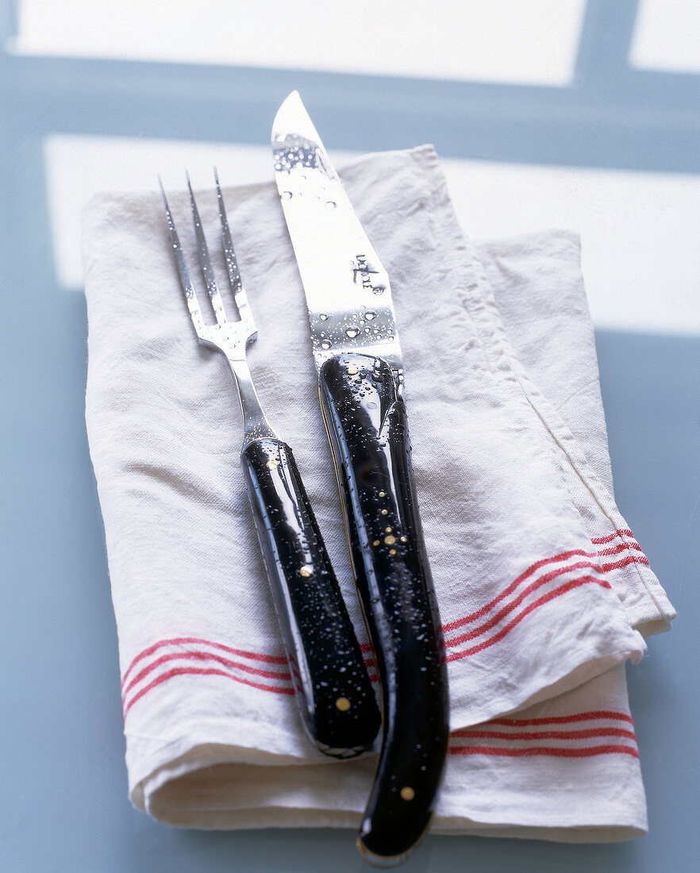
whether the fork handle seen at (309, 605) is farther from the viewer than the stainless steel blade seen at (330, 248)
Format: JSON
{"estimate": false}
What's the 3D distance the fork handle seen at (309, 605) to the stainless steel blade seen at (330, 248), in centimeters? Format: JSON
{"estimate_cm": 14.3}
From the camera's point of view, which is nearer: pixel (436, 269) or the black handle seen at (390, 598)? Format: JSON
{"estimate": "black handle seen at (390, 598)"}
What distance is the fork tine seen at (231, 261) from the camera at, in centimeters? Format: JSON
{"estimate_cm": 44.1}
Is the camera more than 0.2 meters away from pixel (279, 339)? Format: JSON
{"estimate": true}
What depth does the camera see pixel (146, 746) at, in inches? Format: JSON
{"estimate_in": 12.8}
